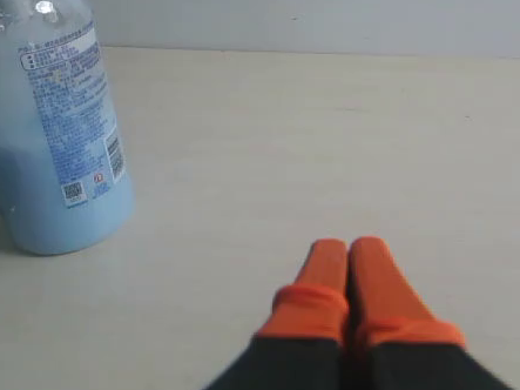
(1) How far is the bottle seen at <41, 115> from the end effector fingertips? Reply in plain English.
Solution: Close to 29.4 cm.
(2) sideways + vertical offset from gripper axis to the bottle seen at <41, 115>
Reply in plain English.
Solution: Move 17.8 cm to the left and 4.5 cm down.
